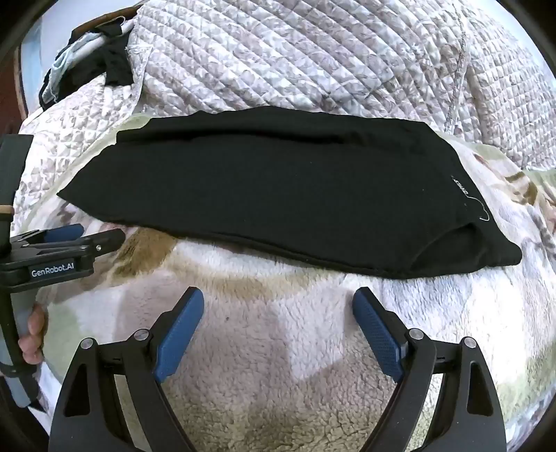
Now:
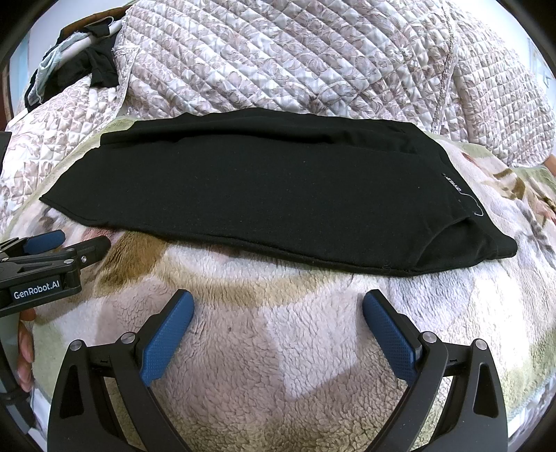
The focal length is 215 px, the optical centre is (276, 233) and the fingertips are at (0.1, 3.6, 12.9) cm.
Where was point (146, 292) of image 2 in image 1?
[156, 282]
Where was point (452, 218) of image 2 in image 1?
[455, 223]
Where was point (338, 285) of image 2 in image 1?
[330, 283]
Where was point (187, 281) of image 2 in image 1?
[192, 272]
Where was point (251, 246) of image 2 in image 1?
[253, 244]
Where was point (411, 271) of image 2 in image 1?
[404, 273]
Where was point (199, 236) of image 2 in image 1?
[206, 234]
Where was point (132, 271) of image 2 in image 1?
[144, 264]
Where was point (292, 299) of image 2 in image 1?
[285, 294]
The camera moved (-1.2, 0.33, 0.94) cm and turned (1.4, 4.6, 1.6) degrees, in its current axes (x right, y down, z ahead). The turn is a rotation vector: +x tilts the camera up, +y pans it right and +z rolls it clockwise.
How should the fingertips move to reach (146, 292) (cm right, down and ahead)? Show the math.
Same point in image 1: (156, 282)
Lens distortion: too large to triangulate
Depth by eye ≈ 11.0 cm
Right of the camera ≈ -7.9 cm
Down from the camera ≈ 3.6 cm
From the fingertips = (right, down, depth) − fingertips = (-7.9, 3.6, 11.0) − (0.1, 3.6, 12.9) = (-8.0, 0.0, -1.9) cm
Between the fingers? no
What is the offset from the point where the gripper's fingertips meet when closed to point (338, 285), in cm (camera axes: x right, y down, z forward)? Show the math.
Same point in image 1: (330, 283)
Lens distortion: small
Without the rotation = (330, 283) rotated by (-1.4, -4.6, -1.6) degrees = (314, 286)
Disparity in x = 314 − 338 = -24 px
Pixels from centre = 314 − 276 = 38 px
Depth = (focal length × move right − pixels from centre × move ahead) ÷ disparity = (215 × (-1.2) − 38 × 0.94) ÷ (-24) = (-258 − 35.72) ÷ (-24) = -293.72 ÷ (-24) = 12.2 cm
Right of the camera ≈ 3.7 cm
Down from the camera ≈ 3.1 cm
From the fingertips = (right, down, depth) − fingertips = (3.7, 3.1, 12.2) − (0.1, 3.6, 12.9) = (3.6, -0.5, -0.7) cm
Between the fingers? maybe
